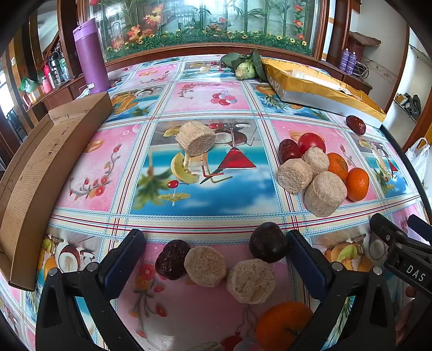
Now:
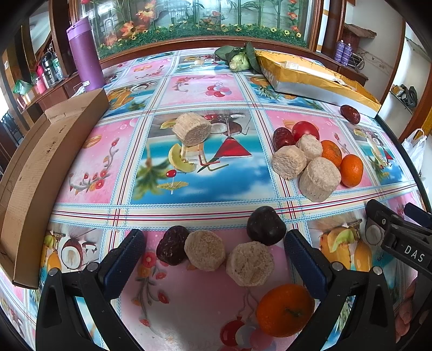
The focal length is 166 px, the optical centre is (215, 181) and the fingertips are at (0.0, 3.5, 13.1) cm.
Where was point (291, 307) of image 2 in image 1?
[291, 326]
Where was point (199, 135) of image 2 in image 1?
[203, 145]
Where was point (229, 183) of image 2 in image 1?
[232, 196]
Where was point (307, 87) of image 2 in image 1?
[313, 97]
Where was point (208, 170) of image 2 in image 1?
[211, 182]
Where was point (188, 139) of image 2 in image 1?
[192, 149]
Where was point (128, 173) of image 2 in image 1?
[129, 181]
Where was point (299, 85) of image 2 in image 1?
[305, 94]
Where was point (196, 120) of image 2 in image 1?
[200, 130]
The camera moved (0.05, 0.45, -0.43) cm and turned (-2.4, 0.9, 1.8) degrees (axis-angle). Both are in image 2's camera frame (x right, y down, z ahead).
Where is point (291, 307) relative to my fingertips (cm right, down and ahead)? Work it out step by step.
In image 1: (291, 326)
Lens distortion: too large to triangulate
Estimated depth ≈ 6.2 cm
Right of the camera ≈ 4.0 cm
Down from the camera ≈ 6.6 cm
From the fingertips = (right, down, depth) - fingertips = (4.0, 6.6, 6.2) - (0.0, 3.5, 13.1) = (4.0, 3.1, -6.9) cm
Is that point where the fingertips would close? no
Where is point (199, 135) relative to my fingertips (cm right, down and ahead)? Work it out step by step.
In image 1: (203, 145)
Lens distortion: small
Without the rotation = (203, 145) rotated by (2.4, -0.9, -1.8) degrees = (199, 138)
Parallax in y = 138 - 135 = 3 px, too small to triangulate
Estimated depth ≈ 15.5 cm
Right of the camera = (x - centre x) * depth / focal length = (199 - 215) * 15.5 / 166 = -1.5 cm
Down from the camera = (y - centre y) * depth / focal length = (135 - 181) * 15.5 / 166 = -4.3 cm
From the fingertips = (right, down, depth) - fingertips = (-1.5, -4.3, 15.5) - (0.0, 3.5, 13.1) = (-1.5, -7.8, 2.4) cm
Is that point where the fingertips would close? no
